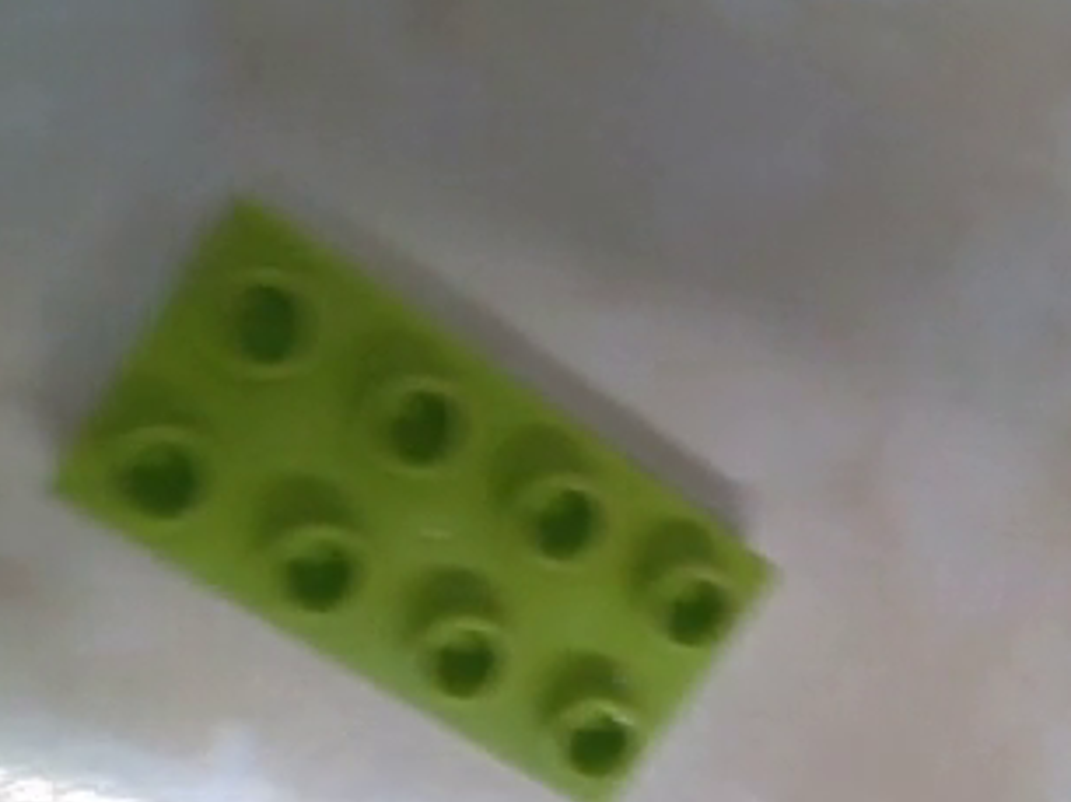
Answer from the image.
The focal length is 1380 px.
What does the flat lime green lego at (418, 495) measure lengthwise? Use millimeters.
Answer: It's 62 millimeters long.
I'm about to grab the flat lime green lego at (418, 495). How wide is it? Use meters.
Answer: Best guess: 0.031 meters.
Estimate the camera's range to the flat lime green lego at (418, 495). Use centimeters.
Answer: It's 12.7 centimeters away.
